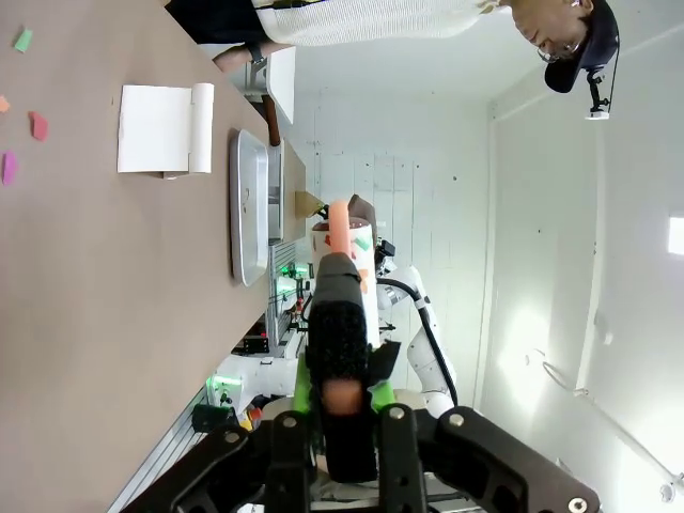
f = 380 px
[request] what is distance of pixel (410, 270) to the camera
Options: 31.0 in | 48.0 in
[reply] 48.0 in
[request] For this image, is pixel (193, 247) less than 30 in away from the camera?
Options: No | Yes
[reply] Yes
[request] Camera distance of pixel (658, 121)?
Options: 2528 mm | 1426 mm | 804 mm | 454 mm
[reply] 1426 mm
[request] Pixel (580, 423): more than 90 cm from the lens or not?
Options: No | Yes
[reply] Yes
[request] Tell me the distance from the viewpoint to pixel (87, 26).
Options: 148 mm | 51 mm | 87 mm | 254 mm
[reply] 254 mm
